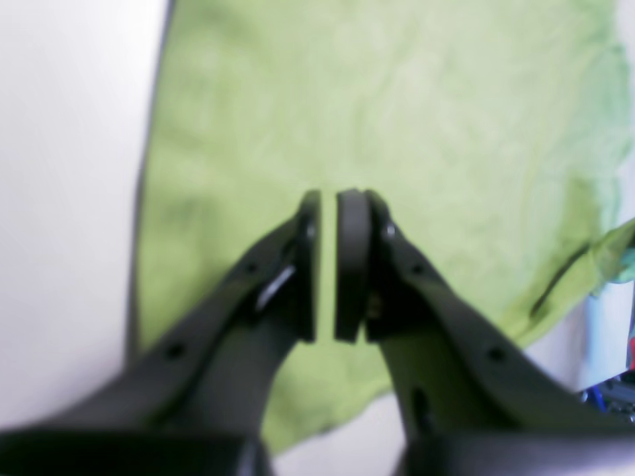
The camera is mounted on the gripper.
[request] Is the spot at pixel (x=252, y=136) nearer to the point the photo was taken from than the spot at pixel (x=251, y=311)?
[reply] Nope.
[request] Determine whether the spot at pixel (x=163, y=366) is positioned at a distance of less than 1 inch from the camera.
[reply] Nope.
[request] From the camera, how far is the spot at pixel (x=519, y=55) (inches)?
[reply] 10.9 inches.
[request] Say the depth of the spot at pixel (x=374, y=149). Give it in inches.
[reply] 7.4 inches.
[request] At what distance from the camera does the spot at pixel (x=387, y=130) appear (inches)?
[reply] 7.6 inches.
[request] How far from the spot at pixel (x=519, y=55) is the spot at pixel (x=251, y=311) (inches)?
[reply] 12.2 inches.
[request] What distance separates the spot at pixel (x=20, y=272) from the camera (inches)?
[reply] 4.2 inches.
